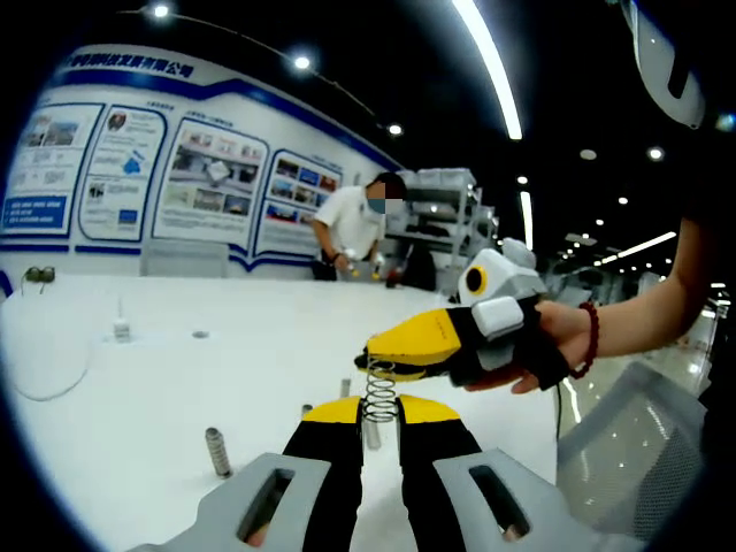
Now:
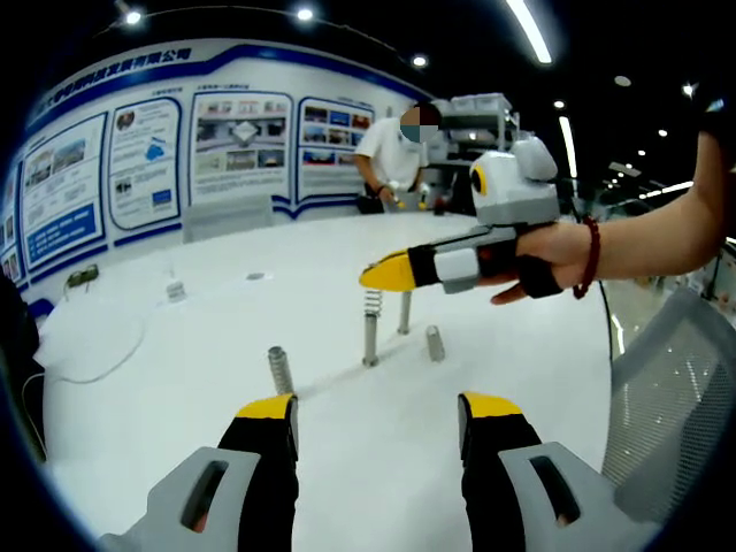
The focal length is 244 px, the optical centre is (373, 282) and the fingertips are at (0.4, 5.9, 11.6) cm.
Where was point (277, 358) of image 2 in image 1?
[214, 439]
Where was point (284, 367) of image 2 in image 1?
[220, 448]
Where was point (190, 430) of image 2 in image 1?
[131, 488]
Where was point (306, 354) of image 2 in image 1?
[243, 432]
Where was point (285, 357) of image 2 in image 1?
[222, 438]
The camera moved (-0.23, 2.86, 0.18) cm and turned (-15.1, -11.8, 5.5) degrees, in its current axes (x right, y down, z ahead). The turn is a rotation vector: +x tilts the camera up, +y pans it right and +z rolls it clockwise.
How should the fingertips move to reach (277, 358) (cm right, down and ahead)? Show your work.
Match in image 1: (214, 439)
Lens distortion: too large to triangulate
Depth by eye ≈ 17.1 cm
Right of the camera ≈ -7.4 cm
Down from the camera ≈ 5.8 cm
From the fingertips = (right, down, depth) − fingertips = (-7.4, 5.8, 17.1) − (0.4, 5.9, 11.6) = (-7.8, -0.1, 5.5) cm
Would closing now pinch that exact spot? no
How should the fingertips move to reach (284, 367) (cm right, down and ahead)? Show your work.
Match in image 1: (220, 448)
Lens distortion: too large to triangulate
Depth by eye ≈ 17.9 cm
Right of the camera ≈ -7.2 cm
Down from the camera ≈ 6.9 cm
From the fingertips = (right, down, depth) − fingertips = (-7.2, 6.9, 17.9) − (0.4, 5.9, 11.6) = (-7.6, 1.0, 6.3) cm
Would closing now pinch that exact spot? no
